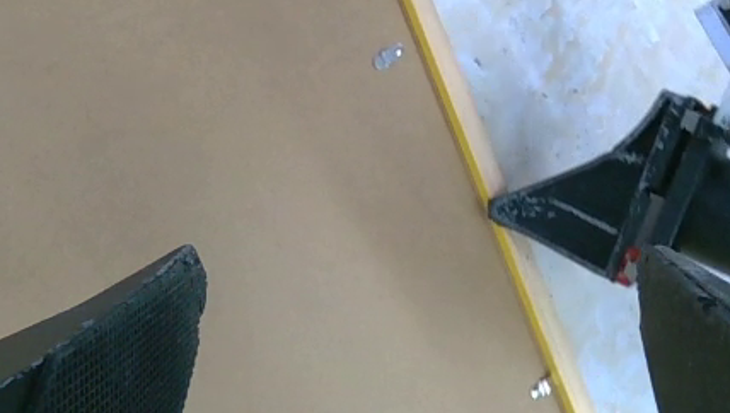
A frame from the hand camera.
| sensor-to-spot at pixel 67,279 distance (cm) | 32.8 |
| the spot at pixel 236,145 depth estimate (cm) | 37.4 |
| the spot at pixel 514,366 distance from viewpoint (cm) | 43.3 |
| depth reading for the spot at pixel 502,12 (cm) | 47.7 |
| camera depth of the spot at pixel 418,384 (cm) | 39.9 |
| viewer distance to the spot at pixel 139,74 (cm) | 35.8 |
